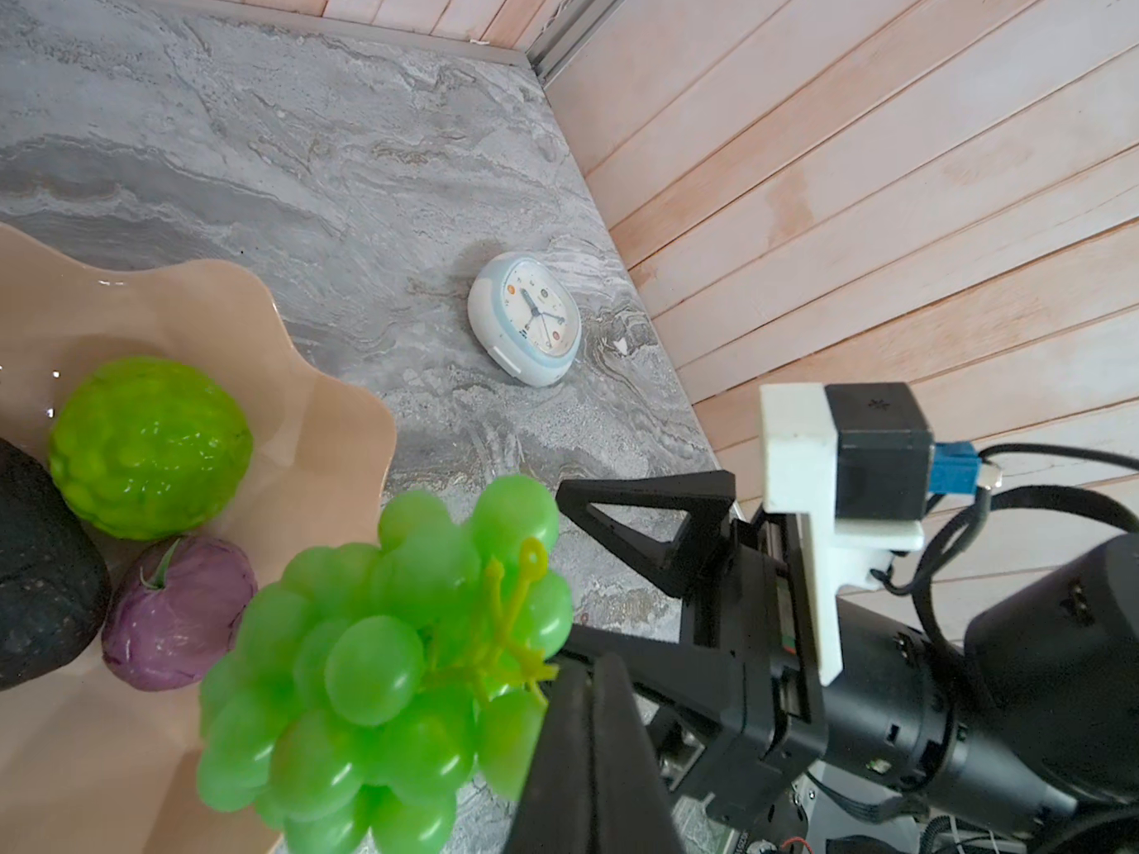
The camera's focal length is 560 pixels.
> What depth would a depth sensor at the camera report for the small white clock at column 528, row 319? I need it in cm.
44.2 centimetres.
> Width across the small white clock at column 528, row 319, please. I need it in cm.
10.4 centimetres.
